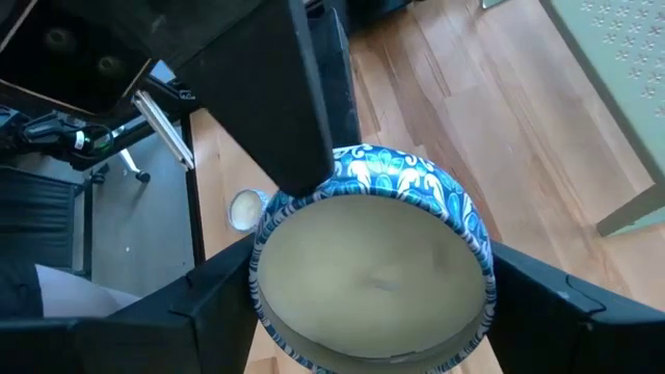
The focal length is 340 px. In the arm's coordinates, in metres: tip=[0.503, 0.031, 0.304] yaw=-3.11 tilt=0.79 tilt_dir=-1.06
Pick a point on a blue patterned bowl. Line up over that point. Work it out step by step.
Blue patterned bowl: at (371, 265)
Spot straight below the gripper: (371, 245)
Error right in the picture ≈ 0.004 m
Error up in the picture ≈ -0.008 m
Picture right, in the arm's axes = (cos(yaw), sin(yaw)) = (cos(-3.11), sin(-3.11)) = (-1.000, -0.032)
Picture up, in the arm's axes = (-sin(yaw), cos(yaw)) = (0.032, -1.000)
Move = error right · picture right + error up · picture up = 0.004 · (-1.000, -0.032) + (-0.008) · (0.032, -1.000) = (-0.004, 0.008) m
New position = tip + move = (0.503, 0.031) + (-0.004, 0.008) = (0.499, 0.039) m
Length of the move = √((-0.004)² + 0.008²) = 0.009 m
Lined up already (within 0.02 m)? 0.009 < 0.02, so yes
